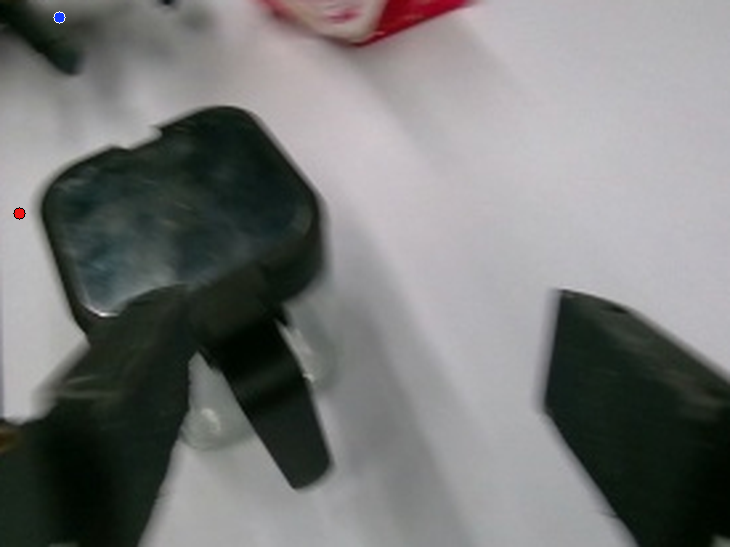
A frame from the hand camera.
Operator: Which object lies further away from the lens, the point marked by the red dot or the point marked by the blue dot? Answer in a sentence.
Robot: The point marked by the blue dot lies farther out.
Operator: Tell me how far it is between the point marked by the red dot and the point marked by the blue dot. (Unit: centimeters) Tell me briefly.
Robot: Best guess: 20 centimeters.
